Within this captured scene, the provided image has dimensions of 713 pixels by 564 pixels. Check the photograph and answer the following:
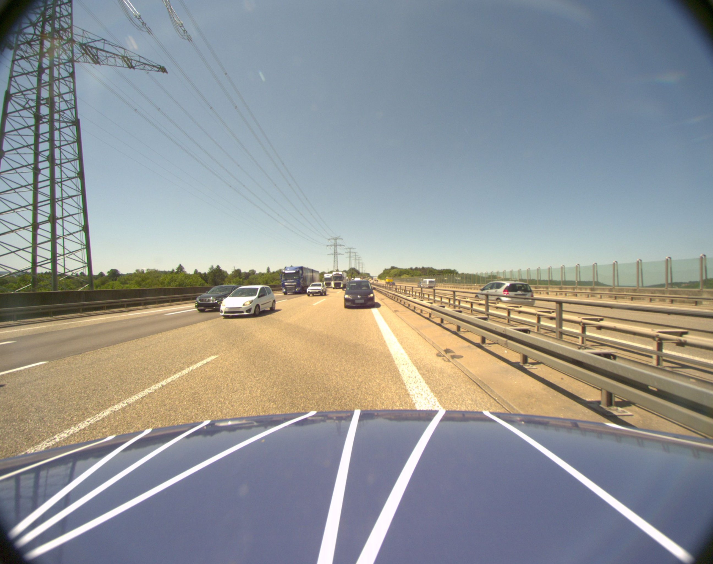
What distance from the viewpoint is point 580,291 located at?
29.5 ft

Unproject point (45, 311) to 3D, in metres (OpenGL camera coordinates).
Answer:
(-15.36, -1.29, -12.31)

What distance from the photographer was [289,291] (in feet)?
110

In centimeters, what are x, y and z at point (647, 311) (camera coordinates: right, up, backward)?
(1668, -156, -1441)

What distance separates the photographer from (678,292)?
1878 cm

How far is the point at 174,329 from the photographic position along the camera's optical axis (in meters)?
9.81

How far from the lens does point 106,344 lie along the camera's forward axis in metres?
7.57

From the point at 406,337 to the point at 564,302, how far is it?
6.72 meters

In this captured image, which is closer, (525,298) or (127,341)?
(127,341)

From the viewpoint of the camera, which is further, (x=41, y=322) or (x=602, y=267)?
(x=602, y=267)

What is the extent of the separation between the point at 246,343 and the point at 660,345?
850 centimetres

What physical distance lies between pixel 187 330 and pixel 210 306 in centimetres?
502

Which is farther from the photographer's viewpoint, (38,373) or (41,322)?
(41,322)

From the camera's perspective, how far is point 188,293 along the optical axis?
2433 cm

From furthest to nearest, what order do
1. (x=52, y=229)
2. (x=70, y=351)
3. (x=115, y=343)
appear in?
(x=52, y=229) > (x=115, y=343) > (x=70, y=351)

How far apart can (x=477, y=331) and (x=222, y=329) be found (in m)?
8.78

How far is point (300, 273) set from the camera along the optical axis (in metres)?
33.8

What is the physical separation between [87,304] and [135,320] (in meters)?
4.26

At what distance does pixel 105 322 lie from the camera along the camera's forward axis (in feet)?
39.8

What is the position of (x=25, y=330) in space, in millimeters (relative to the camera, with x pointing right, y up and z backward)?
(-14081, -1933, -10615)

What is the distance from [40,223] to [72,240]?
603 cm

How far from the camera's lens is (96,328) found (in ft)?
34.9

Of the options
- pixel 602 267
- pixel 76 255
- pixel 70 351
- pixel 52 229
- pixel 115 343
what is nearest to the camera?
pixel 70 351
